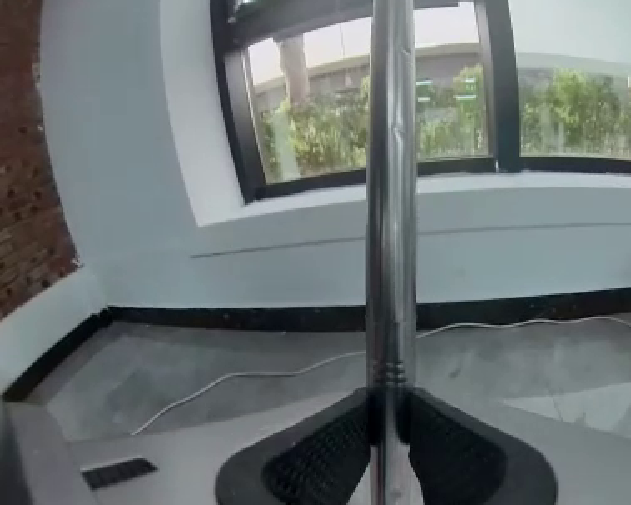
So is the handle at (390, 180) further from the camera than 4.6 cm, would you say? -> yes
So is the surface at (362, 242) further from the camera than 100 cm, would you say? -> no
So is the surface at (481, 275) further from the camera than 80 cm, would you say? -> no
